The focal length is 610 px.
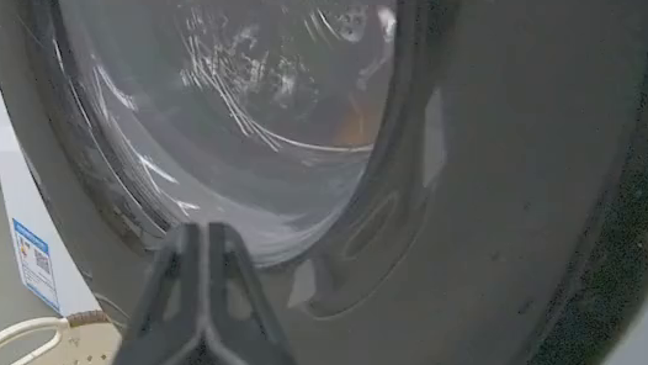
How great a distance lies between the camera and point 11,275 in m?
0.756

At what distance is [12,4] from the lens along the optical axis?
0.419m

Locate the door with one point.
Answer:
[510, 137]

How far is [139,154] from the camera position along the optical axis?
0.442m

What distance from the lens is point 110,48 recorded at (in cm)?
43.4
